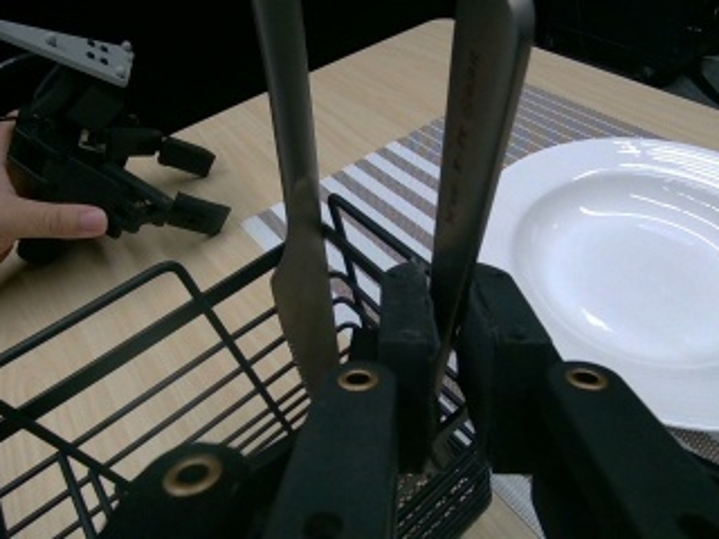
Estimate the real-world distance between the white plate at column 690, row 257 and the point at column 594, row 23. My estimate is 1597 mm.
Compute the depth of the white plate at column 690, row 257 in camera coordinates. I'd estimate 278 mm.
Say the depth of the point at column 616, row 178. Around 310 mm.
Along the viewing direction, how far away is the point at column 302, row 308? It's roughly 169 mm from the lens.
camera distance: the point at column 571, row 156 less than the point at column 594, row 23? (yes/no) Yes
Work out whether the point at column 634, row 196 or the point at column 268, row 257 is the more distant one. the point at column 634, row 196
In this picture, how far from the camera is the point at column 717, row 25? Approximately 1502 mm.
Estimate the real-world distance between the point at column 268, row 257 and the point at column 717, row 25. Close to 1976 mm.
